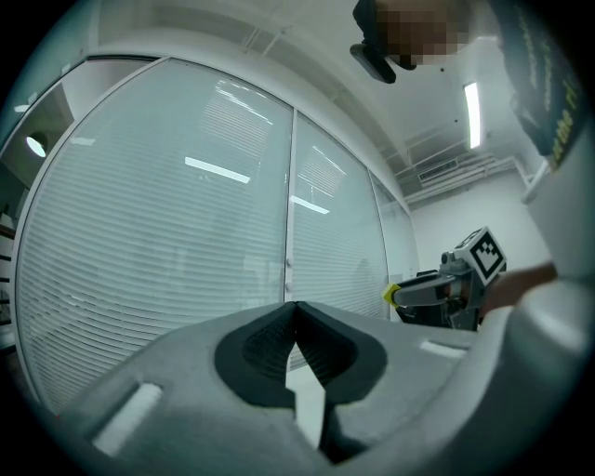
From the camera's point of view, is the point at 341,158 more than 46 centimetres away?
yes
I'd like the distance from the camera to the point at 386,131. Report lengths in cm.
177
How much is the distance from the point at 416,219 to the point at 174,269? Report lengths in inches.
148
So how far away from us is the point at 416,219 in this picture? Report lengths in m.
2.54
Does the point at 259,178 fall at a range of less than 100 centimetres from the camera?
yes
